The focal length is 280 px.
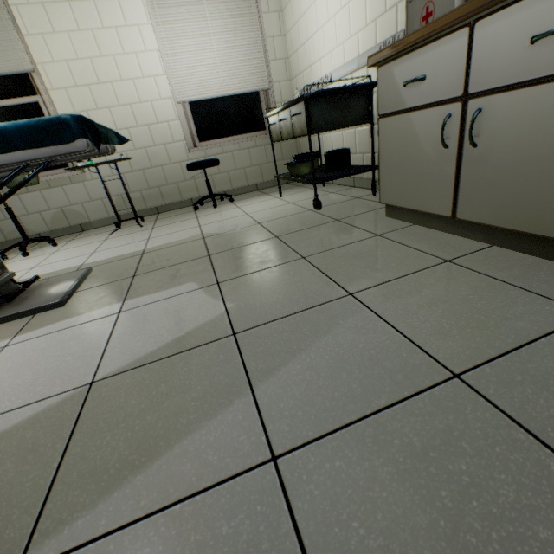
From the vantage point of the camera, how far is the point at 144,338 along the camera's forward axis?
1.13 meters

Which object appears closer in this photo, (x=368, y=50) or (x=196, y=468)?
(x=196, y=468)

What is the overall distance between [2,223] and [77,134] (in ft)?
11.3

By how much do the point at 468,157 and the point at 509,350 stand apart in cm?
93

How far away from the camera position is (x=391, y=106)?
1.59m

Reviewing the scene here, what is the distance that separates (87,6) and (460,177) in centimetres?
423

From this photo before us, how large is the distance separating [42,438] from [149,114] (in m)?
3.90

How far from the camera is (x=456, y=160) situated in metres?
1.32

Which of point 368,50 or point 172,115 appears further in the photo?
point 172,115

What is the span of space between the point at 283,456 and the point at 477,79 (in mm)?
1535

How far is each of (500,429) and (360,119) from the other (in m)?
2.41

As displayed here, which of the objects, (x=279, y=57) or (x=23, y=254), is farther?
(x=279, y=57)

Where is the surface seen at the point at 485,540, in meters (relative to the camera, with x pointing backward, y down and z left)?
(-0.44, 0.42, -0.33)

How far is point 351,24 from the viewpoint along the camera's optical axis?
2498mm

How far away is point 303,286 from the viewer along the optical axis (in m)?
1.29

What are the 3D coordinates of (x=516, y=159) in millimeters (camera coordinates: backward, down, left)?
(-1084, -459, -937)

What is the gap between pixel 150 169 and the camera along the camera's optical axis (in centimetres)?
378

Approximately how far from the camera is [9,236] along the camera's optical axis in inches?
141

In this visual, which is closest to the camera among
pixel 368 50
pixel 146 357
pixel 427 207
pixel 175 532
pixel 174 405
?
pixel 175 532

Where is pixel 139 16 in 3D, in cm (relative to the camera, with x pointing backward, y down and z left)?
(-320, -300, 158)

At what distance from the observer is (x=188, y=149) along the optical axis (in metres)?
3.82

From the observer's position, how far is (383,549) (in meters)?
0.45

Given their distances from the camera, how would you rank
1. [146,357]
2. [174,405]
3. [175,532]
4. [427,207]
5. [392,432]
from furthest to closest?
[427,207] > [146,357] > [174,405] > [392,432] > [175,532]
